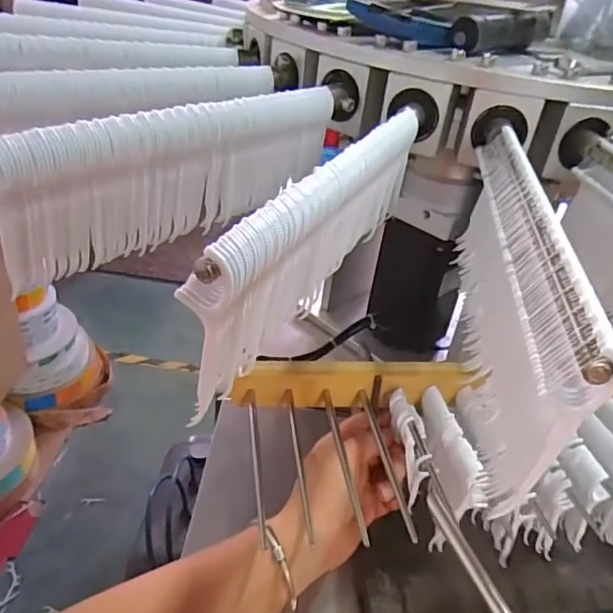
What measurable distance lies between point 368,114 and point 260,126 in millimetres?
85

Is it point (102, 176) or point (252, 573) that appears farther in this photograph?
point (252, 573)

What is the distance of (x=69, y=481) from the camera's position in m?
1.66

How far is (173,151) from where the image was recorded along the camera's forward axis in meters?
0.26

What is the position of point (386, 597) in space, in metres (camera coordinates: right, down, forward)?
(0.058, 0.210, 0.391)

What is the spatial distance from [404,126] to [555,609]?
0.36m

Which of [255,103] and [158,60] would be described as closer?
[255,103]

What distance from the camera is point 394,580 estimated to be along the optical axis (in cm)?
40.3

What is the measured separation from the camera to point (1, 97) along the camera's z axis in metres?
0.28

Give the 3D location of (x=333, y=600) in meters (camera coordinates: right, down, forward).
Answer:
(0.020, 0.216, 0.397)

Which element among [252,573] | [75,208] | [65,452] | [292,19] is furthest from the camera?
[65,452]

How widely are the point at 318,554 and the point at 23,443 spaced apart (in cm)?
140.9

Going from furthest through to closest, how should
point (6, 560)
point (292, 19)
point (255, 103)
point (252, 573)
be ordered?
point (6, 560) > point (292, 19) > point (252, 573) > point (255, 103)

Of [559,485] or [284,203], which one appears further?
[559,485]

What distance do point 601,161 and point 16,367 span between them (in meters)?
1.57

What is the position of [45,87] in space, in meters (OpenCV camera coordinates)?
(-0.141, -0.118, 0.292)

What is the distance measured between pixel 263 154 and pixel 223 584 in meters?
0.26

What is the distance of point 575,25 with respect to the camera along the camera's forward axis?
1.468ft

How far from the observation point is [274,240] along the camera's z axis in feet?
0.60

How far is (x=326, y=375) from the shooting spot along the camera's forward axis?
407 mm

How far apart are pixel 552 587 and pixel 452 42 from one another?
1.302ft

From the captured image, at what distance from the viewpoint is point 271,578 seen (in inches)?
13.29

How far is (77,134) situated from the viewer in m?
0.22
